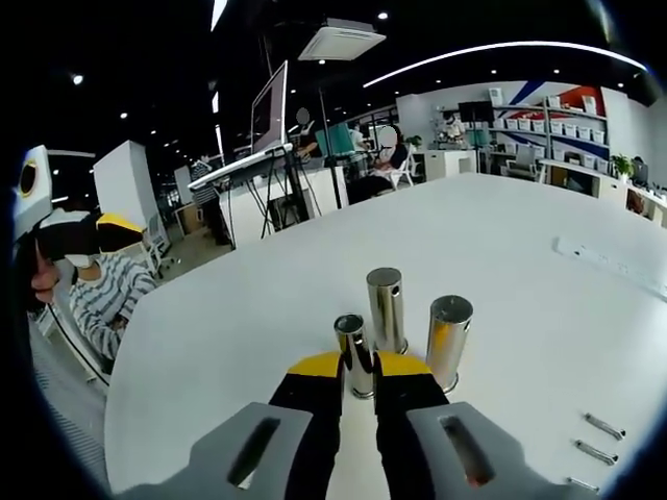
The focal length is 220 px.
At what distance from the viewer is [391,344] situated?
0.13 m

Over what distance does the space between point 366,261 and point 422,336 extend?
13.4cm

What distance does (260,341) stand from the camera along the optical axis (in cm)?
17.2

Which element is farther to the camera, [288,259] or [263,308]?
[288,259]

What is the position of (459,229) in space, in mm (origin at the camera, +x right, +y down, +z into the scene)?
(172, -38, 307)

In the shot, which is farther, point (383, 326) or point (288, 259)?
point (288, 259)

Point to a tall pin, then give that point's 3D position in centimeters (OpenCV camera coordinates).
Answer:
[386, 306], at (2.1, 2.8, 11.7)

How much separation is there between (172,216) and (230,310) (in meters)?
5.04

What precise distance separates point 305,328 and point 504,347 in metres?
0.16

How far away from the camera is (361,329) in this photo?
0.10 meters

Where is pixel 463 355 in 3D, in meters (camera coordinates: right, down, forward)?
(0.080, 0.069, 0.125)

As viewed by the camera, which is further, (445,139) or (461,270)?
(445,139)

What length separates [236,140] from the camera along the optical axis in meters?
3.96

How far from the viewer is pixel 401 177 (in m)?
2.33

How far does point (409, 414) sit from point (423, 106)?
21.050 feet

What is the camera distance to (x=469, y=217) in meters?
0.35

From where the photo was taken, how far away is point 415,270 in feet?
0.76

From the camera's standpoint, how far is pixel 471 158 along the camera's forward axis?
302.9cm
